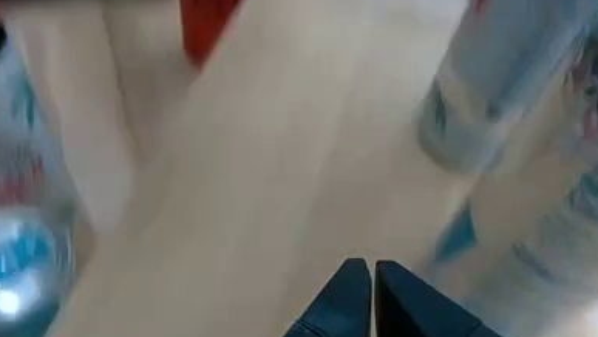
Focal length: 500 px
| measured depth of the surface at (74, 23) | 500 mm |
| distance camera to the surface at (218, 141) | 241 mm |
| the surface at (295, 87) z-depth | 270 mm |
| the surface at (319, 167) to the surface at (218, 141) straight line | 49 mm |
